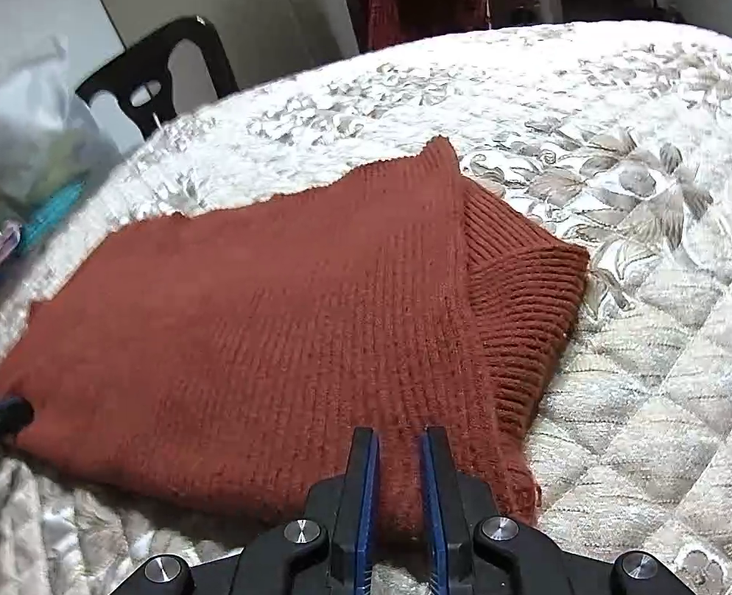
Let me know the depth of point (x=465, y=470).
~112 millimetres
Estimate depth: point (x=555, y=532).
~105 millimetres
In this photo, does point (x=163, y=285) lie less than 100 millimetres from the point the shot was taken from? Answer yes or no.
no
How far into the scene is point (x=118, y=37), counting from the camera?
~1050 millimetres
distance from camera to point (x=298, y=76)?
~578 millimetres
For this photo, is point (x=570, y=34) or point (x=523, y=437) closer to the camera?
point (x=523, y=437)
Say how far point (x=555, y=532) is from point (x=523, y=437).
~31 millimetres
